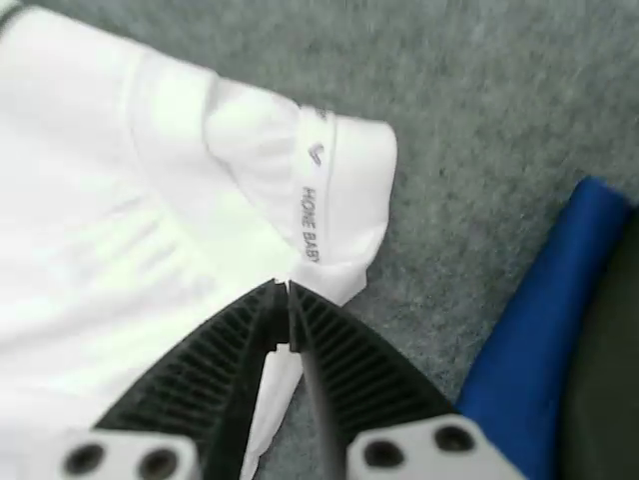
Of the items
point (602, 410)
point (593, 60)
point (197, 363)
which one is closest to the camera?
point (197, 363)

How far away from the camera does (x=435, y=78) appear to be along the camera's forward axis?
0.496ft

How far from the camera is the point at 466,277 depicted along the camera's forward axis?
0.524 feet

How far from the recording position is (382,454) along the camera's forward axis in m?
0.076

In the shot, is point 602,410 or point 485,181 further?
point 485,181

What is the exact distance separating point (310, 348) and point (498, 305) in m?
0.090

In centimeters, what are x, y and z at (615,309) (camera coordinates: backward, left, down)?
(-13.4, -8.9, 2.2)

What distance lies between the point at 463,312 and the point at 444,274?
16 mm

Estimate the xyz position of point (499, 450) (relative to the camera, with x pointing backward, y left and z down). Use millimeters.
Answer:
(-147, -60, 69)

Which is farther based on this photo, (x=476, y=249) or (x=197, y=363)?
(x=476, y=249)

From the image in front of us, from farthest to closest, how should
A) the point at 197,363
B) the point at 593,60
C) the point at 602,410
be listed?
the point at 593,60
the point at 602,410
the point at 197,363

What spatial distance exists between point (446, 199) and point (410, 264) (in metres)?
0.025

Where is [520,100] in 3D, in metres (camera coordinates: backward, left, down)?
(-0.155, -0.070, -0.046)

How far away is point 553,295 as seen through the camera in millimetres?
144

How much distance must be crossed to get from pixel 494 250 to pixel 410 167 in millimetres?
42

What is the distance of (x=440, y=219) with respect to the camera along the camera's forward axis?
156 millimetres

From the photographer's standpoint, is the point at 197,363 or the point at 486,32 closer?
the point at 197,363

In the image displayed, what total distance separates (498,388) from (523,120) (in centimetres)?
9.0

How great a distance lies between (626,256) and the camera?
13.5 cm

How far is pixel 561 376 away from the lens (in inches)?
5.60

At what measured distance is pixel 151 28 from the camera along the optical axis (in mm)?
141

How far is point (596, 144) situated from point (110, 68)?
0.162 m

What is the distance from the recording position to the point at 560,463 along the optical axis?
0.458 feet
